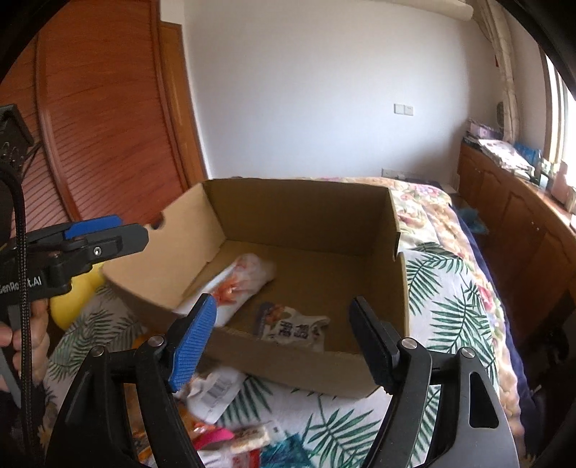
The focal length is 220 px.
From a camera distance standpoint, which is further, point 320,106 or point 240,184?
point 320,106

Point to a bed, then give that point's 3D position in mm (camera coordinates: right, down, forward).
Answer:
(450, 288), at (255, 76, 260)

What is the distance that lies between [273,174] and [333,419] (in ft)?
6.973

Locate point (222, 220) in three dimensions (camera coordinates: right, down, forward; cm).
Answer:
(-11.0, -3.4, 39.8)

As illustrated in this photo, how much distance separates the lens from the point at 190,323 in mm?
85

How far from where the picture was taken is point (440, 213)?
2.825ft

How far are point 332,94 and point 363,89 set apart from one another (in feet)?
0.873

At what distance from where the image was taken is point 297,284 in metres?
0.314

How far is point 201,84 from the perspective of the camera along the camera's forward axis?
1674 millimetres

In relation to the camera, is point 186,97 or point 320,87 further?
point 186,97

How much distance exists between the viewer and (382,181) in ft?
3.702

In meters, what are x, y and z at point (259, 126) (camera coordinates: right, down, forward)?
(-0.210, -1.033, 1.851)

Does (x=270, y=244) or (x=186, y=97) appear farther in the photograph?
(x=186, y=97)

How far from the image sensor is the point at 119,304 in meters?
0.303

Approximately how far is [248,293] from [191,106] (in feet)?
7.243

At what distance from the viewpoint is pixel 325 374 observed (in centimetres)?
13.5

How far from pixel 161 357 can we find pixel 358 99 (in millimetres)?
1961

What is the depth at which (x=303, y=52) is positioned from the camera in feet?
4.376
